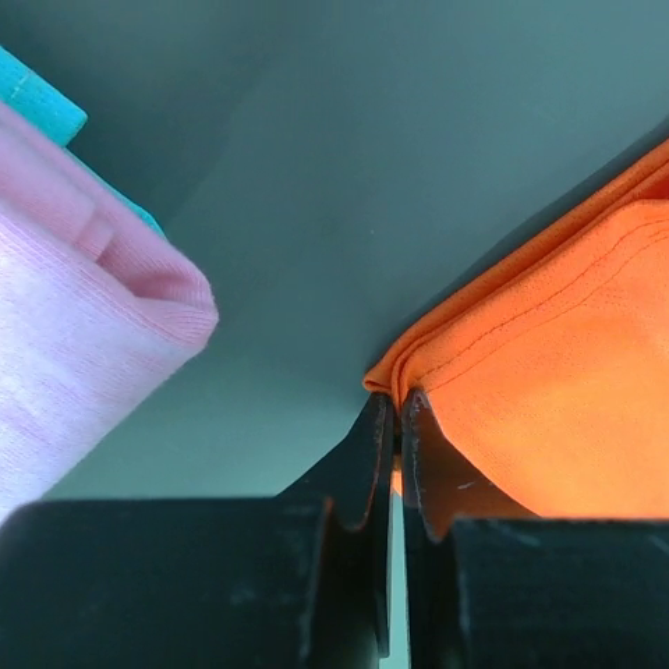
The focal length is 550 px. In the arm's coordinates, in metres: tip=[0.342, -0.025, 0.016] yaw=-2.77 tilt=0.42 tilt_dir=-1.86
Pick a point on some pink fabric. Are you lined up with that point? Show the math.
Pink fabric: at (73, 310)
Going straight down, the gripper lands at: (395, 400)
Gap right in the image ≈ -0.056 m
Gap up in the image ≈ 0.058 m
Image right, in the arm's axes = (cos(yaw), sin(yaw)) = (cos(-2.77), sin(-2.77)) = (-0.932, -0.363)
Image up, in the arm's axes = (-sin(yaw), cos(yaw)) = (0.363, -0.932)
Move = gap right × image right + gap up × image up = -0.056 × (-0.932, -0.363) + 0.058 × (0.363, -0.932) = (0.073, -0.034) m
Goal = tip + move = (0.342, -0.025) + (0.073, -0.034) = (0.415, -0.059) m
Distance to move = √(0.073² + (-0.034)²) = 0.081 m
Lined up (within 0.02 m)? 0.081 ≥ 0.02, so no
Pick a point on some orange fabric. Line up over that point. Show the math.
Orange fabric: at (633, 368)
Going straight down, the gripper lands at: (395, 400)
Gap right in the image ≈ 0.065 m
Gap up in the image ≈ 0.007 m
Image right, in the arm's axes = (cos(yaw), sin(yaw)) = (cos(-2.77), sin(-2.77)) = (-0.932, -0.363)
Image up, in the arm's axes = (-sin(yaw), cos(yaw)) = (0.363, -0.932)
Move = gap right × image right + gap up × image up = 0.065 × (-0.932, -0.363) + 0.007 × (0.363, -0.932) = (-0.058, -0.030) m
Goal = tip + move = (0.342, -0.025) + (-0.058, -0.030) = (0.284, -0.055) m
Distance to move = √((-0.058)² + (-0.030)²) = 0.065 m
Lined up already (within 0.02 m)? 0.065 ≥ 0.02, so no
